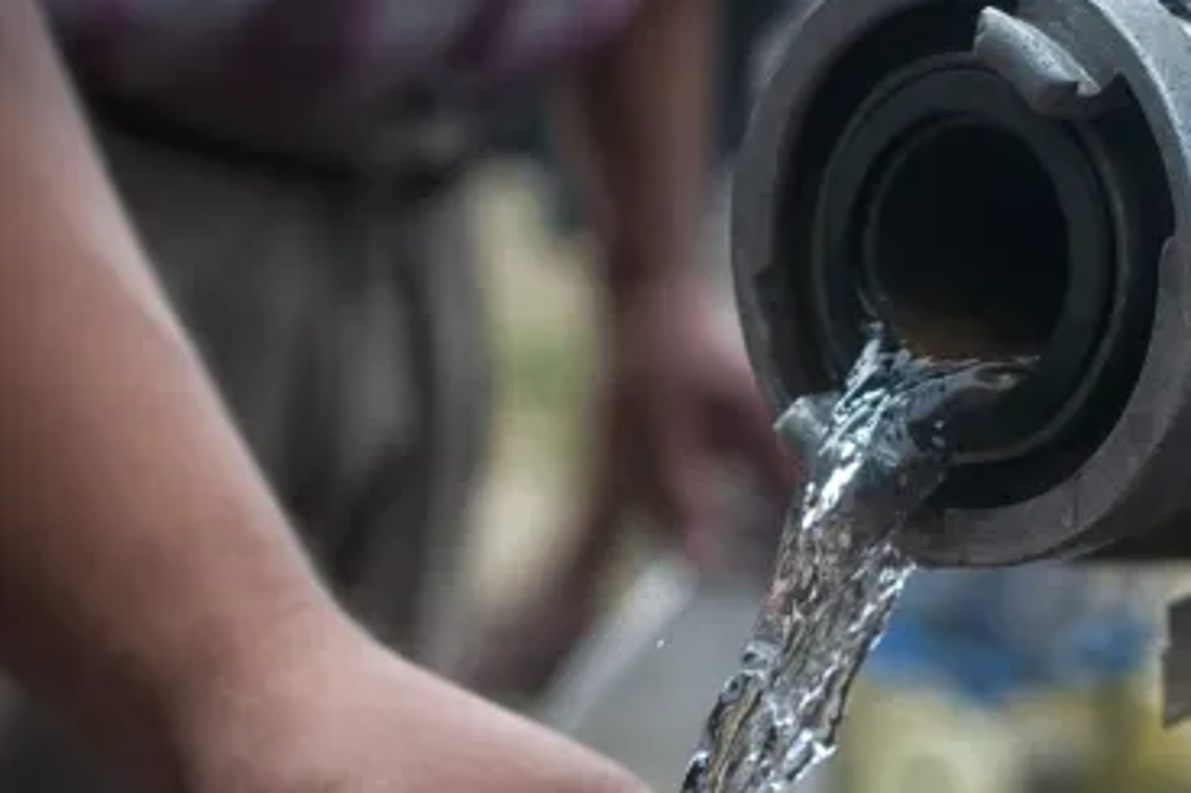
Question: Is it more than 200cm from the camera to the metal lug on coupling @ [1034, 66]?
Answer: No

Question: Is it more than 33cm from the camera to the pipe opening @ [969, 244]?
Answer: Yes

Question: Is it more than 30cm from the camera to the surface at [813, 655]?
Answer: Yes

